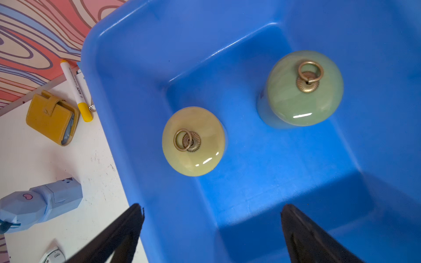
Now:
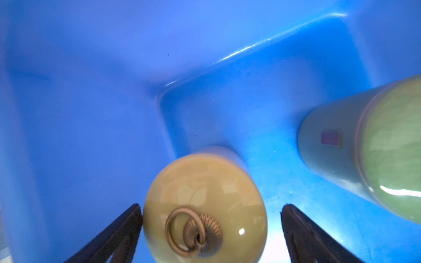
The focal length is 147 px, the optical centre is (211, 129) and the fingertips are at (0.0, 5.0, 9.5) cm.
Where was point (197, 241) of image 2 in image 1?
[188, 143]
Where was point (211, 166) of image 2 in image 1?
[195, 110]
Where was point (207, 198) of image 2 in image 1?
[194, 124]
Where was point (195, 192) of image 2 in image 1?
[187, 122]
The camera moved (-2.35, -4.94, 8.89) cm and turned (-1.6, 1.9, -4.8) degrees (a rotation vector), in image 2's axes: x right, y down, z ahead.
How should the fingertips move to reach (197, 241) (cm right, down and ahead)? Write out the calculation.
Match in image 1: (188, 143)
Lens distortion: small
Corrected for the turn = (188, 143) rotated by (1.6, -1.9, 4.8) degrees = (182, 137)
Disparity in y = 137 - 241 = -104 px
Pixels from centre = 137 - 129 = 8 px
Depth = (focal length · move down - pixels from centre · move ahead) / disparity = (147 · (-4.94) - 8 · 8.89) / (-104) = (-726.18 - 71.12) / (-104) = -797.3 / (-104) = 7.7 cm
Right of the camera ≈ -0.7 cm
Down from the camera ≈ 5.5 cm
Offset = (right, down, depth) - fingertips = (-0.7, 5.5, 7.7) - (0.0, 5.0, 9.5) = (-0.7, 0.5, -1.8) cm
Is that point where the fingertips would close? yes
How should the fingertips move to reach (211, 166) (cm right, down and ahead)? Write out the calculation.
Match in image 1: (195, 110)
Lens distortion: small, but non-square pixels can throw off triangulation
Estimated depth ≈ 9.0 cm
Right of the camera ≈ 0.0 cm
Down from the camera ≈ 2.1 cm
Offset = (right, down, depth) - fingertips = (0.0, 2.1, 9.0) - (0.0, 5.0, 9.5) = (0.0, -2.9, -0.5) cm
Is that point where the fingertips would close? no
